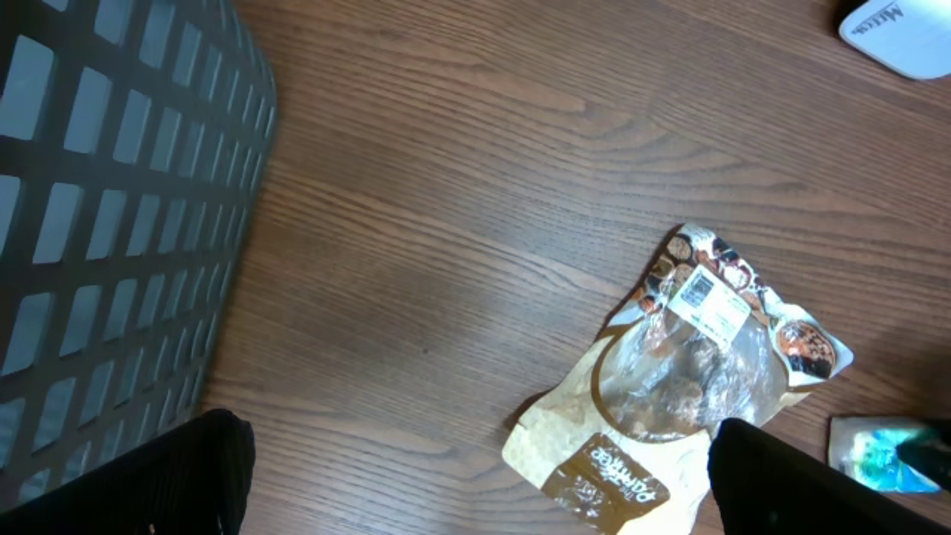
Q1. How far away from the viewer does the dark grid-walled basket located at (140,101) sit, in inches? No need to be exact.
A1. It's about 7 inches away.

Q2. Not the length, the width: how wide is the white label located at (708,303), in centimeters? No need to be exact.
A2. Close to 5 centimeters.

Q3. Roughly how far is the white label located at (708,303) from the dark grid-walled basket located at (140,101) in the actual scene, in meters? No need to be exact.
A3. 0.35 meters

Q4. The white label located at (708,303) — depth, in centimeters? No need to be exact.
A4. Maybe 35 centimeters.

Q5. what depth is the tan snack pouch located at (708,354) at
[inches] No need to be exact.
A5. The camera is 14 inches from the tan snack pouch located at (708,354).

